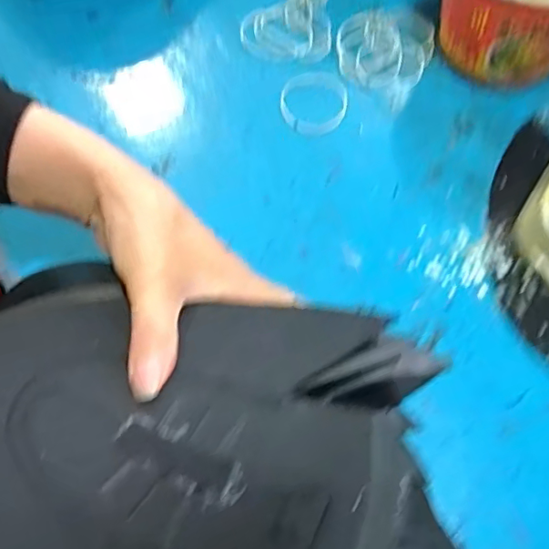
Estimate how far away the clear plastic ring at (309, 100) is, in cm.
41.6
